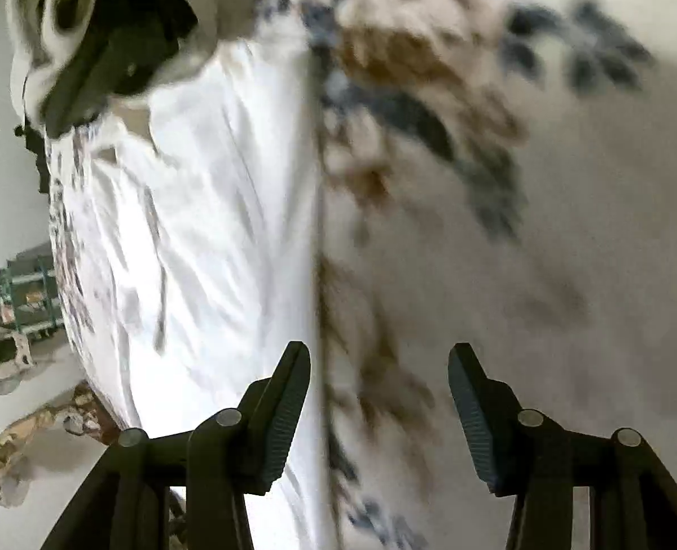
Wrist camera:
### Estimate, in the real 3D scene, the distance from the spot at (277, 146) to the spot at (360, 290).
0.098 metres

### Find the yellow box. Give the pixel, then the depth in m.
Not in view

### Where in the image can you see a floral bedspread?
(579, 217)

